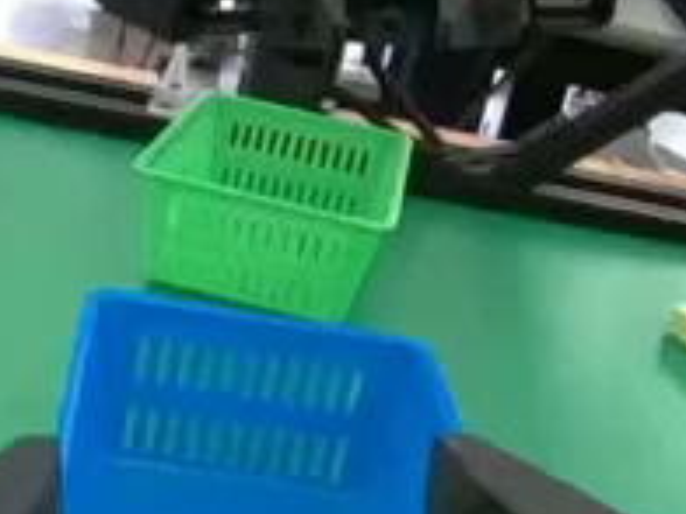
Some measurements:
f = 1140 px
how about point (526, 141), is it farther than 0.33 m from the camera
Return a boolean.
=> true
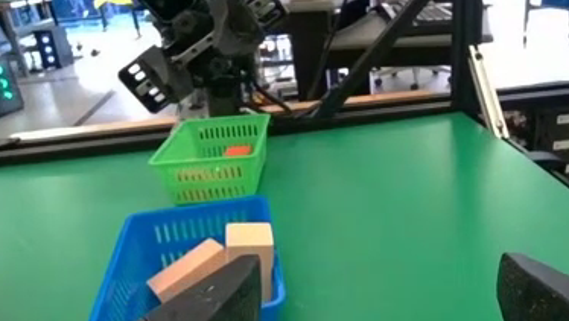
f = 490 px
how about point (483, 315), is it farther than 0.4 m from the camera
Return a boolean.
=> false
